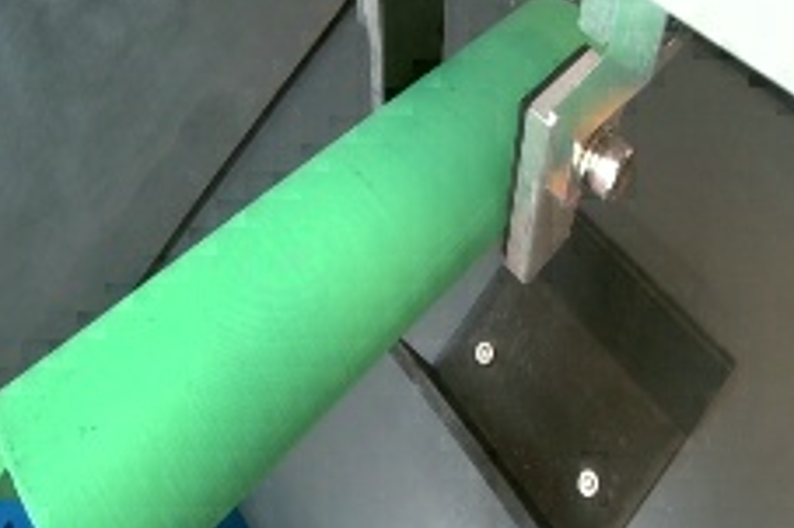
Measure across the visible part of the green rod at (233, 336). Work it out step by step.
Actual span ≈ 16.3 cm
Edges: (38, 526), (573, 7)
Span in the image = √((573 - 38)² + (526 - 7)²) = 745 px
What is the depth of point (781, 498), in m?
0.255
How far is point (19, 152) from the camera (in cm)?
37.8
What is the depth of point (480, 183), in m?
0.138
